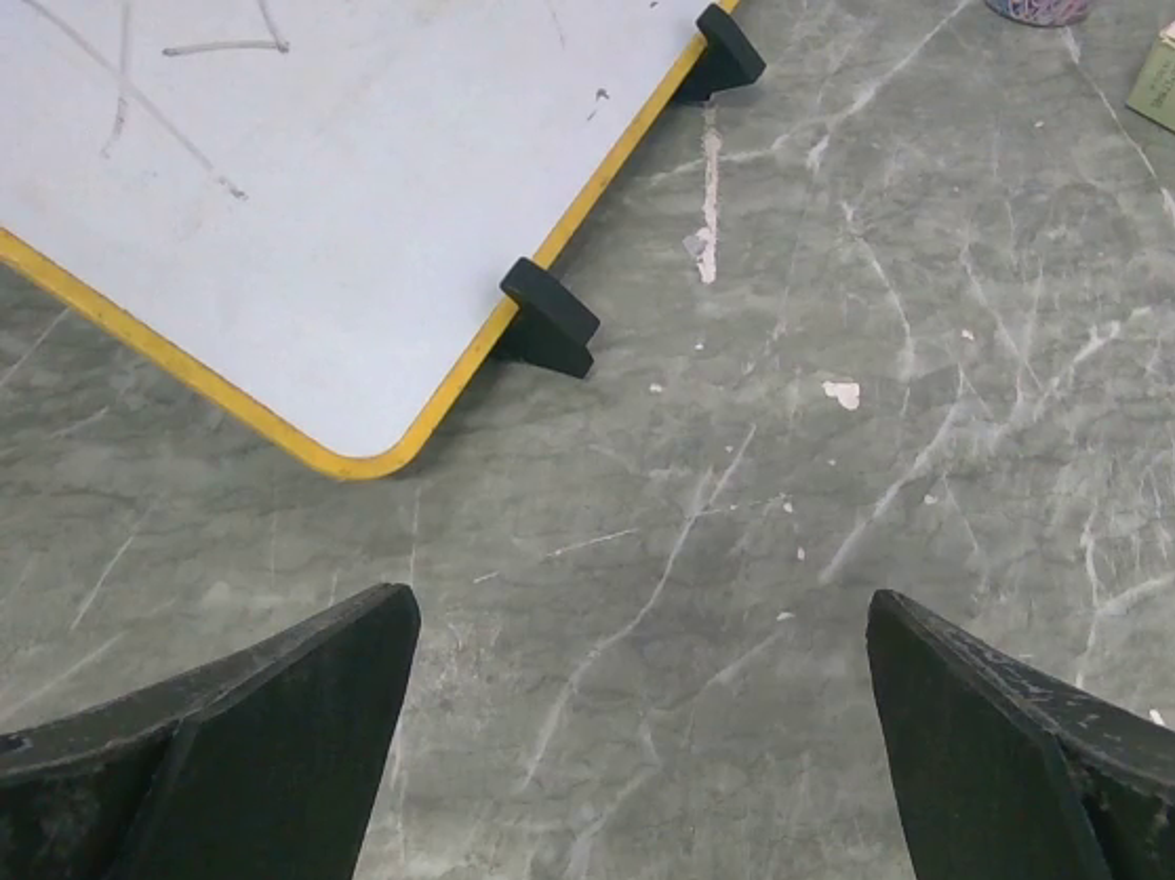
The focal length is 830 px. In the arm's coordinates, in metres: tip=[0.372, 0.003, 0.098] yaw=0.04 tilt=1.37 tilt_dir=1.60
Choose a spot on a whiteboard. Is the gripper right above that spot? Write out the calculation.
Whiteboard: pixel (274, 190)
Where the gripper would land: (671, 732)
Offset right in the picture ~ -0.111 m
Offset up in the picture ~ 0.129 m
Picture right, in the arm's axes = (cos(yaw), sin(yaw)) = (cos(0.04), sin(0.04)) = (0.999, 0.040)
Picture up, in the arm's axes = (-sin(yaw), cos(yaw)) = (-0.040, 0.999)
Move = offset right * picture right + offset up * picture up = -0.111 * (0.999, 0.040) + 0.129 * (-0.040, 0.999) = (-0.116, 0.124) m
Target = tip + move = (0.372, 0.003) + (-0.116, 0.124) = (0.256, 0.127) m
Length of the move = sqrt((-0.116)**2 + 0.124**2) = 0.170 m
Lined up (within 0.02 m)? 0.170 >= 0.02, so no
